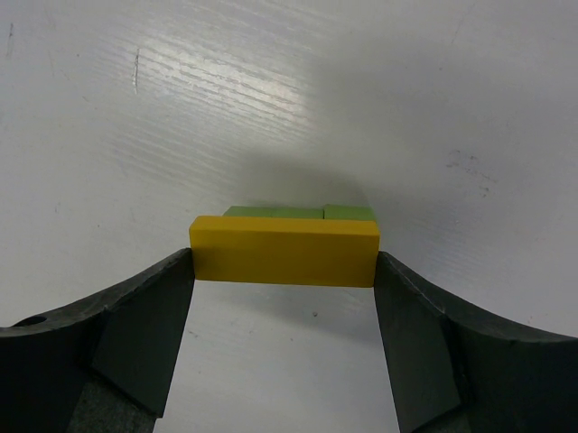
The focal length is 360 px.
- Compared with the spot at [17, 327], is the spot at [193, 100] farther from the camera? Yes or no?
- Yes.
- Need the closer of the spot at [294, 135] and the spot at [105, 322] to the camera.
- The spot at [105, 322].
- Say whether the spot at [261, 333] is located less than 0.46 meters from the camera that shot this. Yes or no?
- Yes.
- Estimate the real-world distance between the spot at [105, 322] and the spot at [193, 100].
- 0.126 meters.
- How far is the spot at [437, 146] from where the picture was taken?
- 0.173 meters.
